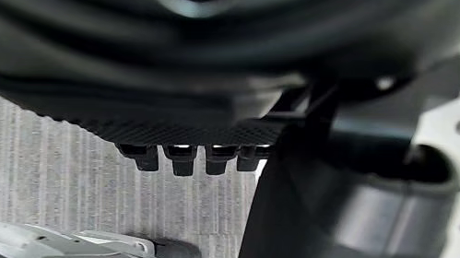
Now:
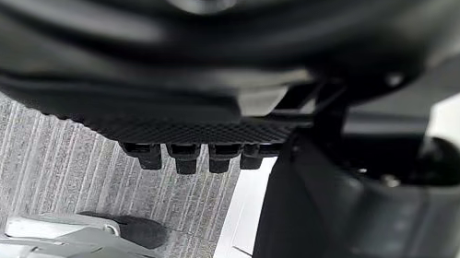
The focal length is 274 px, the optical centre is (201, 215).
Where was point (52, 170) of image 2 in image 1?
[86, 213]
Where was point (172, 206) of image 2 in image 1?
[202, 212]
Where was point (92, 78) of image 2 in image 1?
on the gripper
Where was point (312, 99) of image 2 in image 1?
on the gripper
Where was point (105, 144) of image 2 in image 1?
[126, 175]
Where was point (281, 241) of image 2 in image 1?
on the gripper
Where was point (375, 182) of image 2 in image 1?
on the gripper
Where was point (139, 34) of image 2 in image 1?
moved
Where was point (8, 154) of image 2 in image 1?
[46, 210]
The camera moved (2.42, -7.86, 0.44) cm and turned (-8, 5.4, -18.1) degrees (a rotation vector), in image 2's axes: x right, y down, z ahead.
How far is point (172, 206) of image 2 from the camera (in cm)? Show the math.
Same point in image 1: (202, 212)
Lens distortion: small
Corrected for the turn = (202, 212) rotated by (8, -5.4, 18.1) degrees = (183, 170)
Parallax in y = 170 − 206 = -36 px
Pixels from centre = 170 − 215 = -45 px
Depth = (focal length × move down − pixels from centre × move ahead) / parallax = (274 × (-7.86) − (-45) × 0.44) / (-36) = (-2153.64 − (-19.8)) / (-36) = -2133.84 / (-36) = 59.3 cm
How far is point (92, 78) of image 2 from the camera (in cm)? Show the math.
Same point in image 1: it moves with the camera, so can't triangulate
Depth by eye ≈ 5.0 cm
